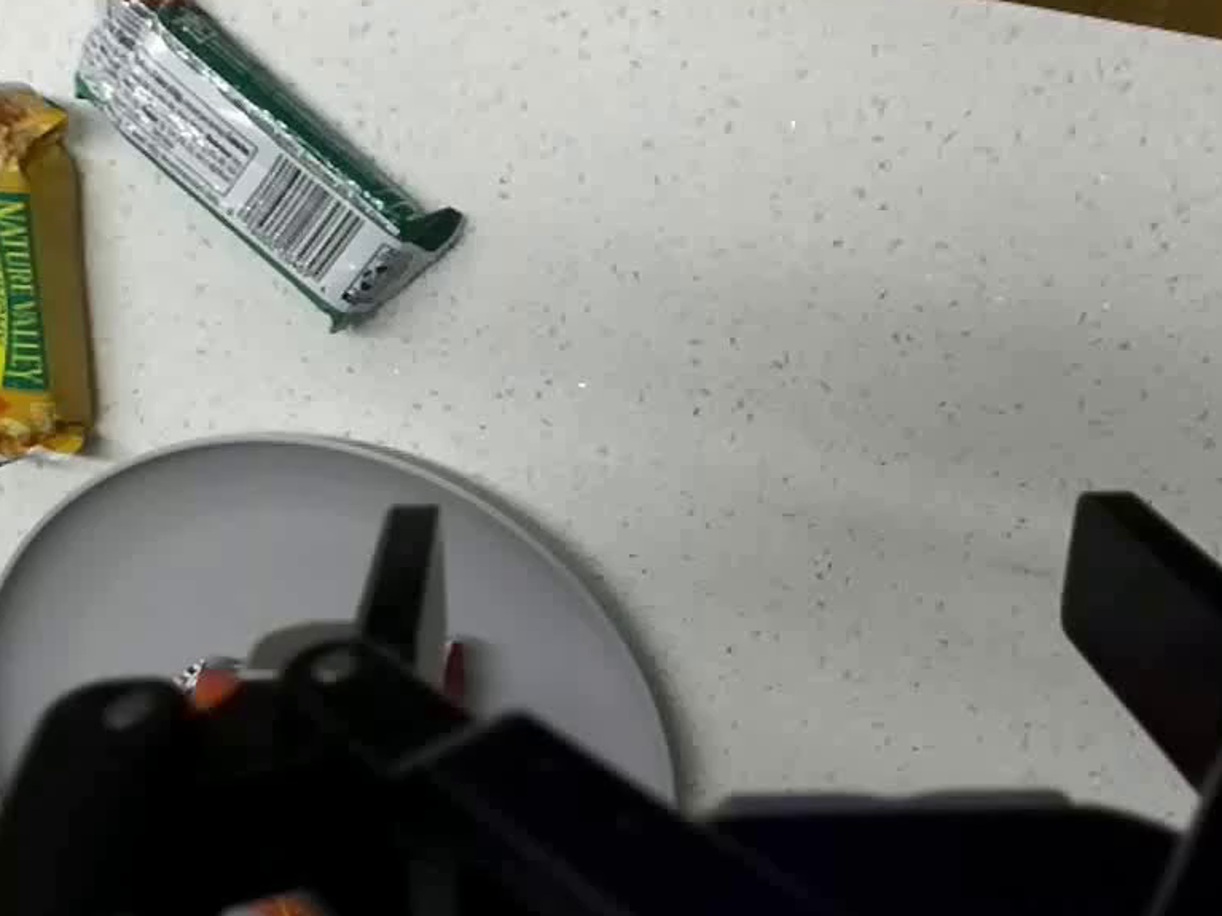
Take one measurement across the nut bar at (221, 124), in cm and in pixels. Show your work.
True size ≈ 11.9 cm
Endpoints: (101, 23), (408, 281)
Apparent size = √((408 - 101)² + (281 - 23)²) = 401 px
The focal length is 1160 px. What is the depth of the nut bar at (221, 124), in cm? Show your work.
Depth = focal length · true size / apparent size = 1160 · 11.9 / 401 = 34.4 cm
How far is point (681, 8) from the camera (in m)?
0.330
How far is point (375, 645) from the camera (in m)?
0.116
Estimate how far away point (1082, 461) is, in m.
0.349
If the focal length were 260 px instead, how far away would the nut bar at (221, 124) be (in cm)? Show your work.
Depth = focal length · true size / apparent size = 260 · 11.9 / 401 = 7.7 cm
